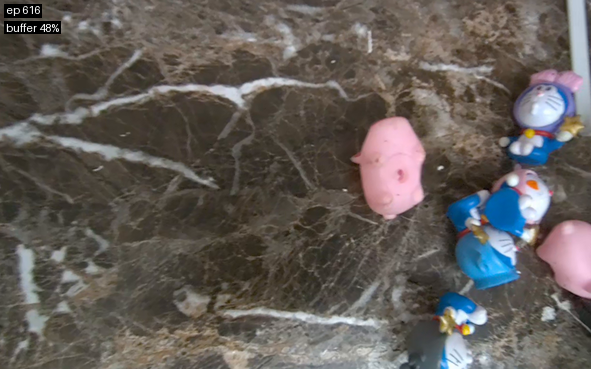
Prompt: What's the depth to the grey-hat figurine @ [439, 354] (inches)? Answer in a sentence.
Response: The grey-hat figurine @ [439, 354] sits about 5.5 inches away.

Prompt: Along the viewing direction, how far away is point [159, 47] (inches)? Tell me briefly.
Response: Maybe 7.2 inches.

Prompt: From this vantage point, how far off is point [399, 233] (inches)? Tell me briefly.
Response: Estimated at 6.9 inches.

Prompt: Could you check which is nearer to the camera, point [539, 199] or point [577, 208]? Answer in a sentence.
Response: The closer one is point [539, 199].

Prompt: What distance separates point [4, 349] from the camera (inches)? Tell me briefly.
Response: About 6.3 inches.

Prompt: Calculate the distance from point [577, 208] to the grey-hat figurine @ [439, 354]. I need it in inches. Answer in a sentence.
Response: They're about 5.2 inches apart.

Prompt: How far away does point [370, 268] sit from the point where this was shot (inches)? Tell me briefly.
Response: Depth: 6.8 inches.

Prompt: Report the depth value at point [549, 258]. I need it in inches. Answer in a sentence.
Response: I'd estimate 6.6 inches.

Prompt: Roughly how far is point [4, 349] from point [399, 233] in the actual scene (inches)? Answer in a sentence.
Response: That's roughly 7.7 inches.

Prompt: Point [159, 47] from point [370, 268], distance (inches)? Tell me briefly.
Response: Estimated: 6.1 inches.

